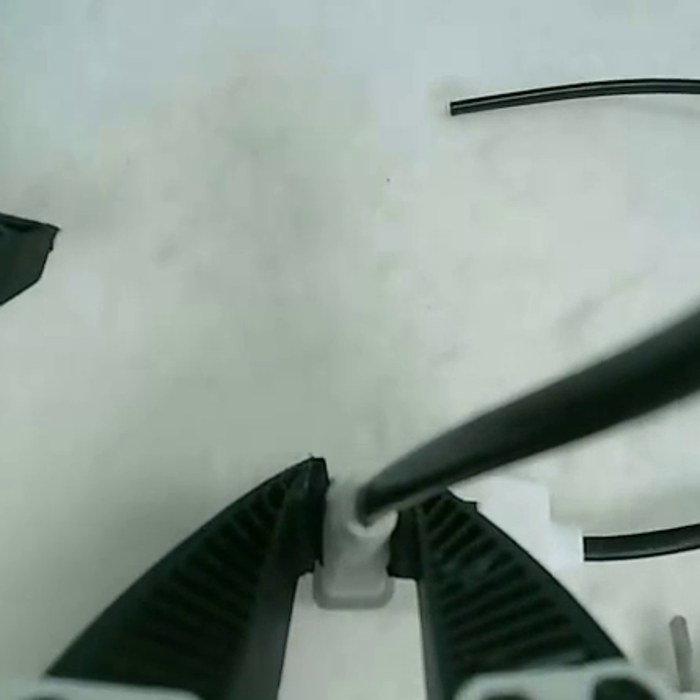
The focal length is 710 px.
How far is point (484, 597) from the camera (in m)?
0.095
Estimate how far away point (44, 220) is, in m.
0.193
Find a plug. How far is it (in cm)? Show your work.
Pixel: (350, 553)
Edges: (322, 543), (388, 547)
Apparent size = √((388 − 322)² + (547 − 543)²) = 66 px
Physical size ≈ 1.2 cm
Depth = focal length × physical size / apparent size = 710 × 1.2 / 66 = 12.9 cm
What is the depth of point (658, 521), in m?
0.166
